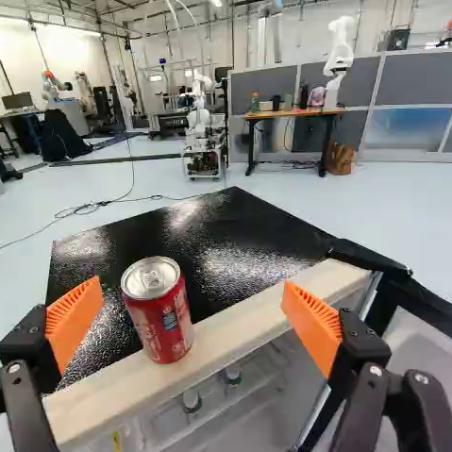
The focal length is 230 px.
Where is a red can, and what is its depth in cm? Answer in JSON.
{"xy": [154, 295], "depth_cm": 18.8}
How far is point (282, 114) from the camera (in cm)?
254.2
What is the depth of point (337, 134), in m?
2.965
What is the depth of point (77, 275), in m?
0.394
